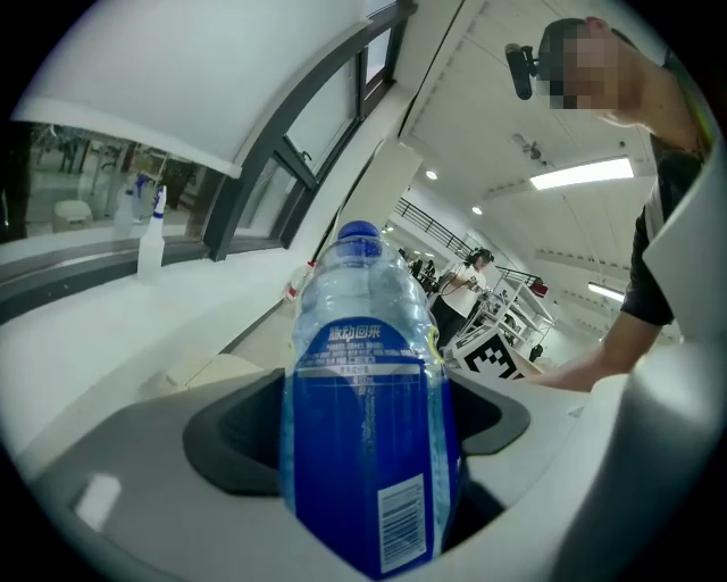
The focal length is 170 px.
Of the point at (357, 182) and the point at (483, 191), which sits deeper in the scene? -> Looks like the point at (483, 191).
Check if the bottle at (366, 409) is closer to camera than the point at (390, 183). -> yes
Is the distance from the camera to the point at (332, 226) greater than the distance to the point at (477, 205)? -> no
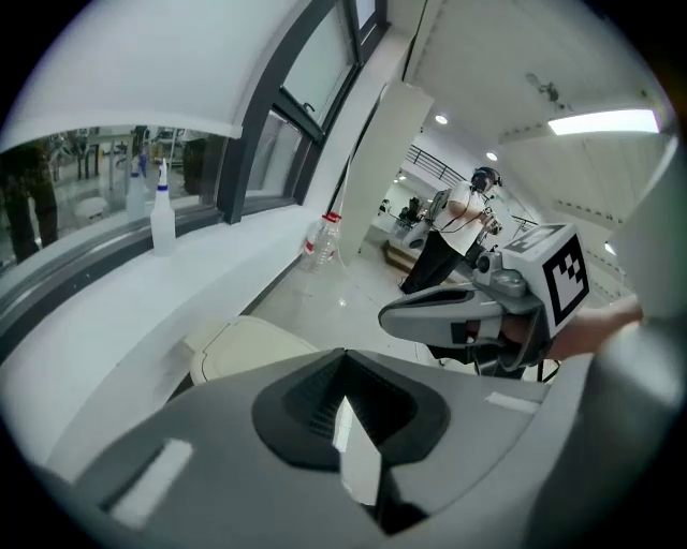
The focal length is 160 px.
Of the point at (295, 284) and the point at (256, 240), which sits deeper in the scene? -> Looks like the point at (295, 284).
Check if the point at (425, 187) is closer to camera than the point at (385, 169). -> no
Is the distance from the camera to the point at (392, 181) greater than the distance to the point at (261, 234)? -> yes
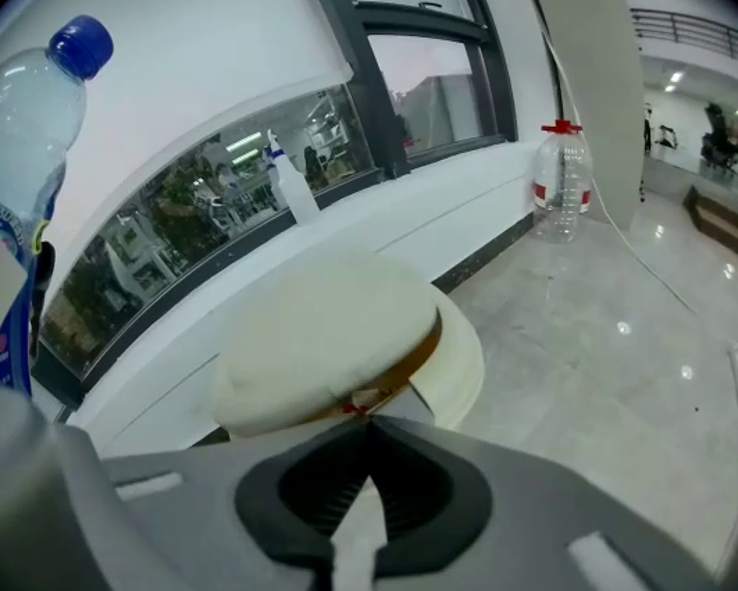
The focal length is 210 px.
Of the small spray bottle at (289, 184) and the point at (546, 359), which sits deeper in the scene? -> Looks like the small spray bottle at (289, 184).
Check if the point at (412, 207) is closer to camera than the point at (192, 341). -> no
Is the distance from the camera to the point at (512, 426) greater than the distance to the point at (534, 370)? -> no
